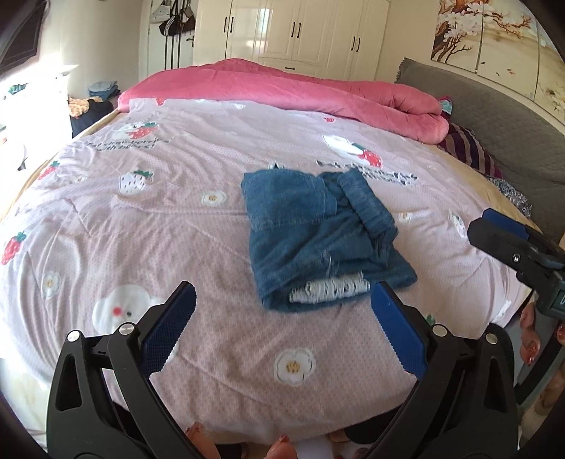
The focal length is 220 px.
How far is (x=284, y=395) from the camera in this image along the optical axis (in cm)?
14.0

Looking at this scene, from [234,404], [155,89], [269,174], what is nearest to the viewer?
[234,404]

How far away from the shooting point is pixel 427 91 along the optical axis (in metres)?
1.29

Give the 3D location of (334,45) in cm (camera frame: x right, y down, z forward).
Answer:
(64.7, -221.5, 194.1)

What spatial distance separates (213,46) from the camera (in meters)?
1.78

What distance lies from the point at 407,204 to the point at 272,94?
0.57m

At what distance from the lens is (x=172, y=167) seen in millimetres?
334

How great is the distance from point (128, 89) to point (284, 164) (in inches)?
33.70

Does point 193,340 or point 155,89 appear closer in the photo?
point 193,340

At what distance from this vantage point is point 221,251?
0.742ft

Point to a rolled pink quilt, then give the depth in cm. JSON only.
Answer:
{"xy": [300, 88], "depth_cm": 66.4}

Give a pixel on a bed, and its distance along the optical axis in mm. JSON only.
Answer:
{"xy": [106, 247], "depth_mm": 194}

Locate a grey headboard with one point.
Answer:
[494,116]

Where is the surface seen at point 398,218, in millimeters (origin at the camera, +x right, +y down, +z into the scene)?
(186, -11, 314)

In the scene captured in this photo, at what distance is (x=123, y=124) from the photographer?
0.49 m

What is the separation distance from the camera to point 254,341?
0.538ft

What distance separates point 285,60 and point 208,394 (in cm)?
287.0

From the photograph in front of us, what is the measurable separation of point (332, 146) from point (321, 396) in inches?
19.15

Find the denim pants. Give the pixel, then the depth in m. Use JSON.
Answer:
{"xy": [317, 236], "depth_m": 0.193}

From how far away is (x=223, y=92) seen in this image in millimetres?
635

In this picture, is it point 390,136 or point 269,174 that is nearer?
point 269,174
